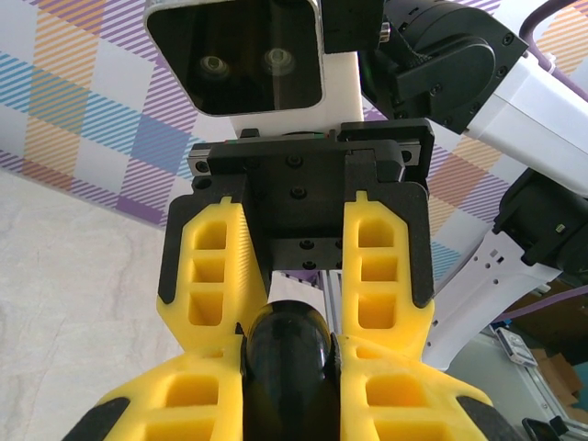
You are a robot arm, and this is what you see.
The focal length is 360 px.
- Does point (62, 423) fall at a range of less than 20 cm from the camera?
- No.
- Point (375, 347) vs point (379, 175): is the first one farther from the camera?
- No.
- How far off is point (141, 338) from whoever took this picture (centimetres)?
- 47.2 cm.
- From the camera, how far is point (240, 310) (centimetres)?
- 10.9 cm.
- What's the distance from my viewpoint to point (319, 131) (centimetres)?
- 14.1 cm.
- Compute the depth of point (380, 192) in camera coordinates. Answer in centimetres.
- 11.5 cm.
